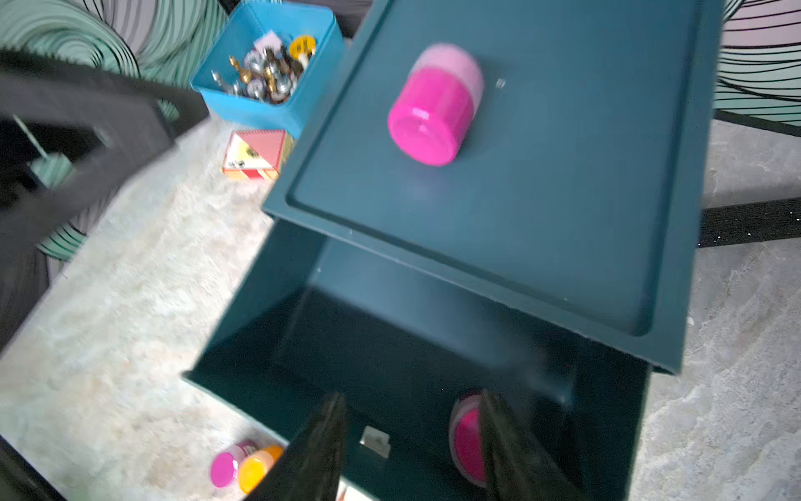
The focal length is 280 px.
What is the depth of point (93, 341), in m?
0.389
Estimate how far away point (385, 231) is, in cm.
13.2
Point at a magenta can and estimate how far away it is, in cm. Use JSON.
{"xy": [226, 463], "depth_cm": 28.7}
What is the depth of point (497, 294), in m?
0.114
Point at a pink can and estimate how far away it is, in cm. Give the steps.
Location: (435, 108)
Edge pixels: (403, 87), (472, 120)
Size in pixels = √((472 - 403)² + (120 - 87)²) = 76 px
Actual size ≈ 3.4 cm
Depth = focal length × actual size / size in pixels = 280 × 3.4 / 76 = 12.5 cm
